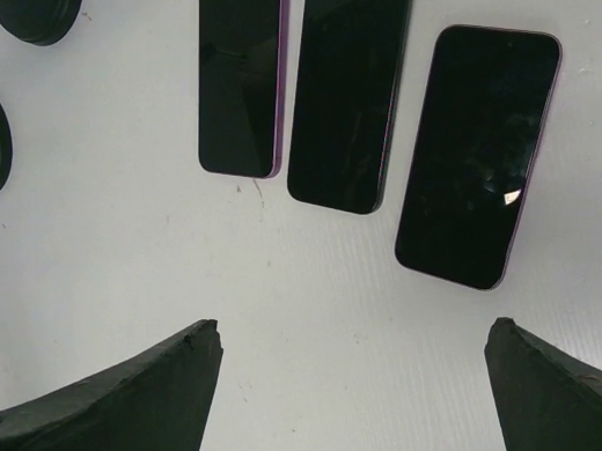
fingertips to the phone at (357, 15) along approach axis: 235mm
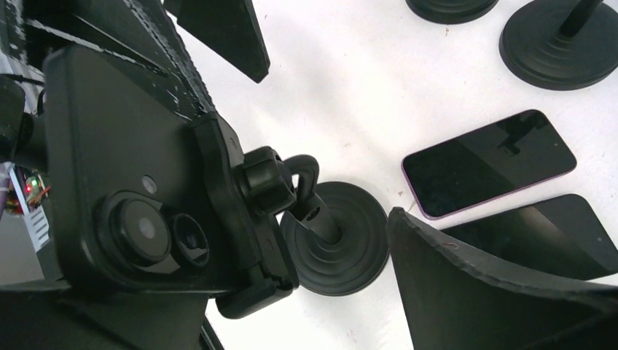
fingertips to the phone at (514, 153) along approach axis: 129mm
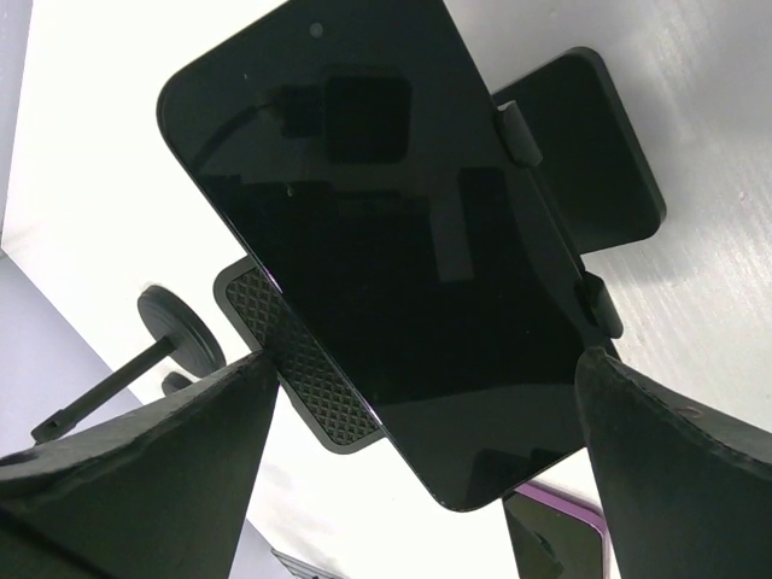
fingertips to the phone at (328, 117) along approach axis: 26mm
